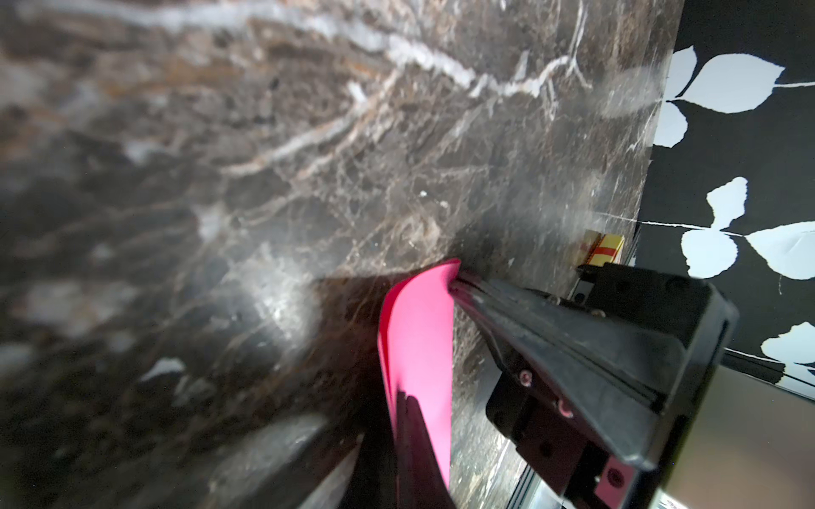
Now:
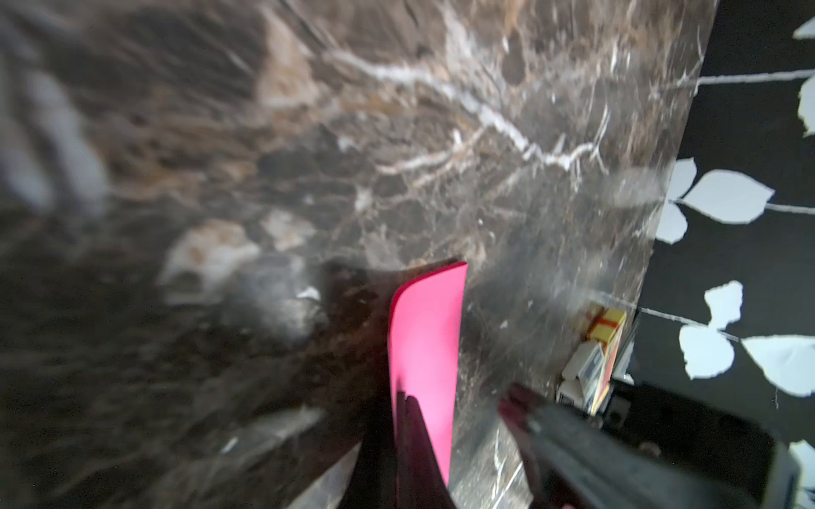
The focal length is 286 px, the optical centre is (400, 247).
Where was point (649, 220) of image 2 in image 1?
[645, 129]
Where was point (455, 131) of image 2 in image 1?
[351, 85]
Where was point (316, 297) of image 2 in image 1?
[177, 367]
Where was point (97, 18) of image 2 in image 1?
out of view
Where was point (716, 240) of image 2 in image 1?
[719, 135]
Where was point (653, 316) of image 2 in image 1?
[654, 226]
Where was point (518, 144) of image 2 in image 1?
[460, 79]
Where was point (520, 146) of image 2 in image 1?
[463, 82]
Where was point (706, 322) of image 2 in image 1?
[708, 225]
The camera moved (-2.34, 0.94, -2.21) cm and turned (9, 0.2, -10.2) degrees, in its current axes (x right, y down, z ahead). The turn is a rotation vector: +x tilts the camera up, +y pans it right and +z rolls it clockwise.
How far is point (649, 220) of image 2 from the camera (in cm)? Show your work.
Same point in image 1: (645, 129)
Lens distortion: small
With the camera's turn undone = (645, 129) rotated by (-9, -0.2, 10.2) degrees = (646, 221)
Shift in x = 646 - 649 = -3 px, too small to triangulate
Estimated depth: about 40.1 cm
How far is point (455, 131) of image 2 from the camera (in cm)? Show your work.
Same point in image 1: (351, 85)
Lens distortion: small, but non-square pixels can throw off triangulation
Estimated depth: about 9.1 cm
